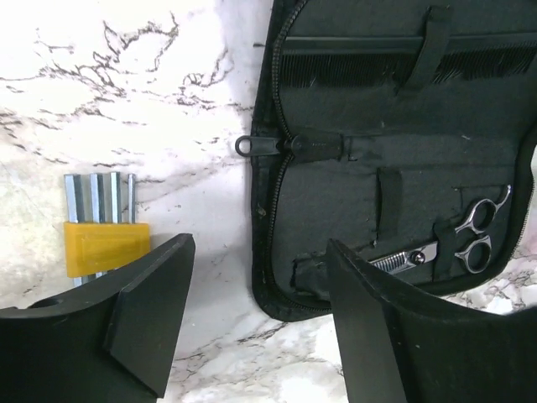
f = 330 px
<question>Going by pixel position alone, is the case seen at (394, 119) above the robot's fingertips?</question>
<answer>Yes</answer>
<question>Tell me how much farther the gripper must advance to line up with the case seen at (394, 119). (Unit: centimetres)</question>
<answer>7.6 cm</answer>
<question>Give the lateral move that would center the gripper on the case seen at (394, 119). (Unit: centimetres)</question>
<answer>7.7 cm right</answer>
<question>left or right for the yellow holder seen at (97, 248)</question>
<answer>Left</answer>
